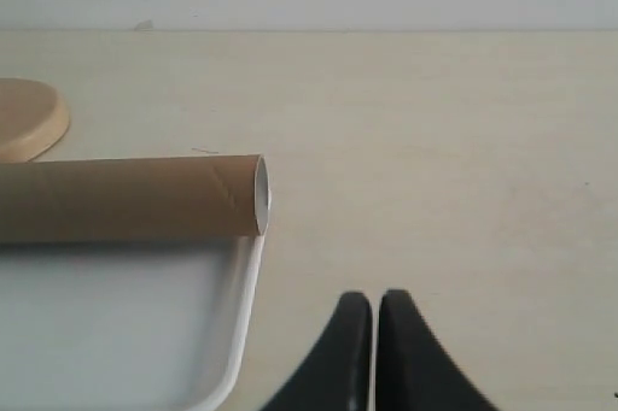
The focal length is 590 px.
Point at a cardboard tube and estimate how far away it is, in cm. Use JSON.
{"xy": [161, 199], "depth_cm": 34.4}
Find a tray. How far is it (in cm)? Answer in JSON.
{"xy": [121, 338], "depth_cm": 32.7}
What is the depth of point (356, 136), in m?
0.493
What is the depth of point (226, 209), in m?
0.349
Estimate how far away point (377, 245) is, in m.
0.388
